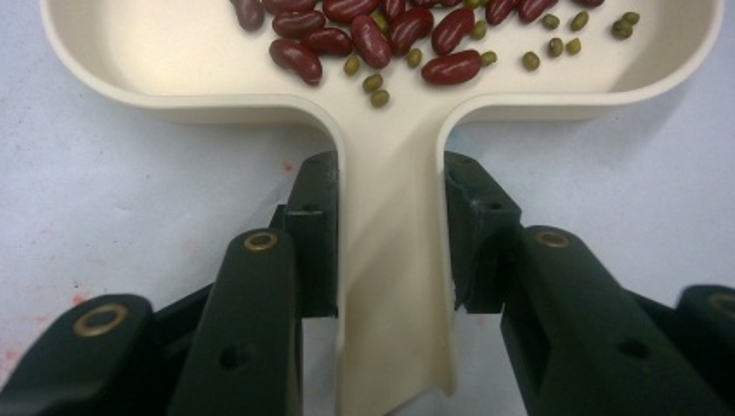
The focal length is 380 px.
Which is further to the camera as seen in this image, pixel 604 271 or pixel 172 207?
pixel 172 207

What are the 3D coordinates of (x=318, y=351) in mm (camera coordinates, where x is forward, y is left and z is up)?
(99, 13, -38)

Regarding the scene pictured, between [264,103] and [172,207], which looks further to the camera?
[172,207]

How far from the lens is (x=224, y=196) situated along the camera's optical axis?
11.0 centimetres

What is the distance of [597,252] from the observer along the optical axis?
11.0 centimetres

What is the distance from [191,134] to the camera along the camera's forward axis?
0.368 feet

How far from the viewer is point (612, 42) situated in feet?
0.358

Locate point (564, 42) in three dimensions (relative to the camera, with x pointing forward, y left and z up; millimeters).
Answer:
(110, -58, 49)

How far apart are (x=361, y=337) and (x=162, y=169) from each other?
0.076 meters

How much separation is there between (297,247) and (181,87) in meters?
0.067

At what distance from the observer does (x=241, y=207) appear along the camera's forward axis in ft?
0.361

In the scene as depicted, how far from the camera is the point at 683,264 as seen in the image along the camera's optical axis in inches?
4.32

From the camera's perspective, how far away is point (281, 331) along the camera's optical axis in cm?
4.9

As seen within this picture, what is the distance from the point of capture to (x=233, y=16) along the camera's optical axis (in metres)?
0.110

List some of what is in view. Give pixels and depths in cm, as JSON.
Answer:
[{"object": "cream dustpan", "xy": [394, 286], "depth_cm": 9.9}]

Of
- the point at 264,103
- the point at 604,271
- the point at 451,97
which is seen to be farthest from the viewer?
the point at 451,97

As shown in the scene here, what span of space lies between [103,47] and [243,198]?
0.182ft

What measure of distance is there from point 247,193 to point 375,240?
0.041 m
